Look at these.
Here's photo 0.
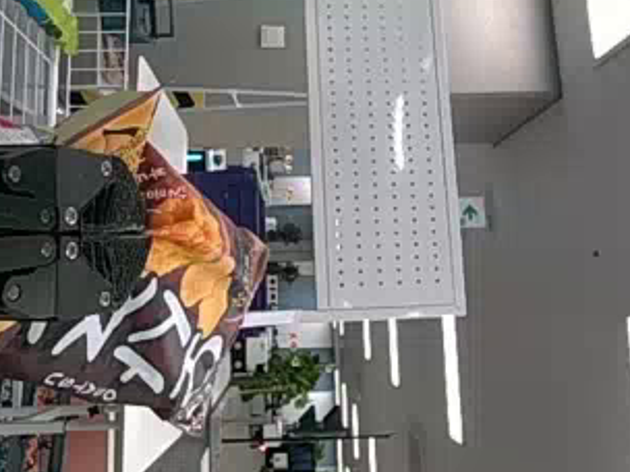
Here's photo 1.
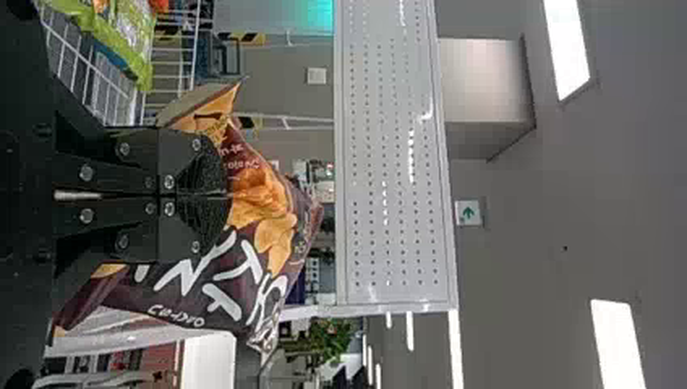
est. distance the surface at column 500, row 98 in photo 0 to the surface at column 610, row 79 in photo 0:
0.5 metres
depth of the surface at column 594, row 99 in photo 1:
1.9 metres
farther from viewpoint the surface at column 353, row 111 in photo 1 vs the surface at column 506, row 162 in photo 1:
the surface at column 506, row 162 in photo 1
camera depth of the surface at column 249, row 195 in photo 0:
1.4 metres
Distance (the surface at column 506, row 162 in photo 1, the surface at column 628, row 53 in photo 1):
1.2 metres
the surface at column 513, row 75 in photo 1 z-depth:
2.5 metres
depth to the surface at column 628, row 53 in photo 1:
1.7 metres
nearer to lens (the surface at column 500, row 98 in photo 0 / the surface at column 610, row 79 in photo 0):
the surface at column 610, row 79 in photo 0
